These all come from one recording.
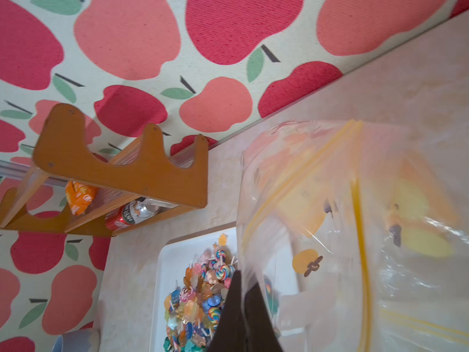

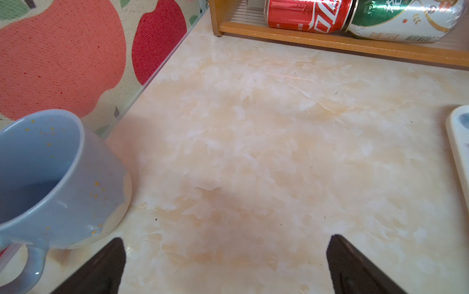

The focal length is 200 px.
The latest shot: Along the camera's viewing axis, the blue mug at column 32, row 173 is 6.9 inches out.
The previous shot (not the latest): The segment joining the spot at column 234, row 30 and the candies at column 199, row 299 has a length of 17.3 inches.
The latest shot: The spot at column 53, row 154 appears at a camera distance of 7.2 inches.
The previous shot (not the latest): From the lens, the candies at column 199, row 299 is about 14.8 inches away.
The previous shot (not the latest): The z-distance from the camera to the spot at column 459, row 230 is 8.2 inches.
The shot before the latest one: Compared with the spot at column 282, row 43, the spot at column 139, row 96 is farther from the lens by 3.7 inches.
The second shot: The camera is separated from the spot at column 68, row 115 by 6.1 inches.
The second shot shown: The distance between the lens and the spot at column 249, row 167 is 8.9 inches.
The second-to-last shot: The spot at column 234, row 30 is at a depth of 12.2 inches.
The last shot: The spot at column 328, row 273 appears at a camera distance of 7.0 inches.
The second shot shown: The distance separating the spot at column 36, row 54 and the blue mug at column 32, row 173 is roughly 5.0 inches.
